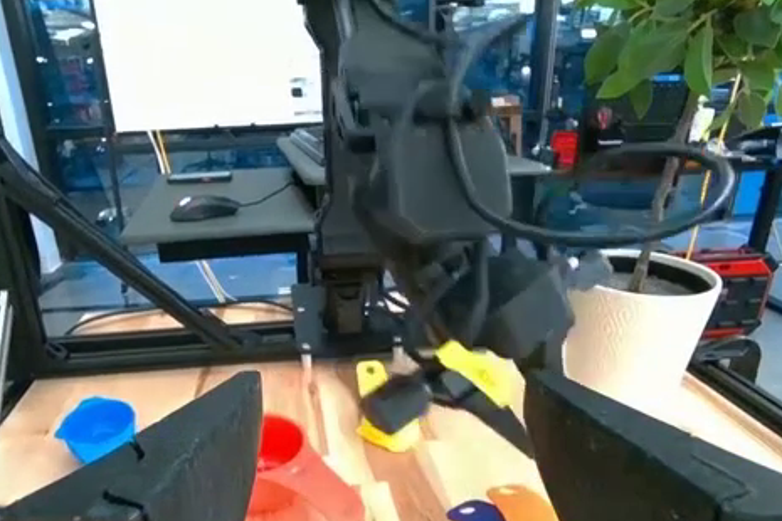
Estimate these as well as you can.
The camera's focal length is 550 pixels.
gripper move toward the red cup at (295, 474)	49 millimetres left; 199 millimetres down; 223 millimetres forward
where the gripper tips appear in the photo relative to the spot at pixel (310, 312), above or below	below
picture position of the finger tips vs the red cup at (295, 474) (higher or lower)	higher
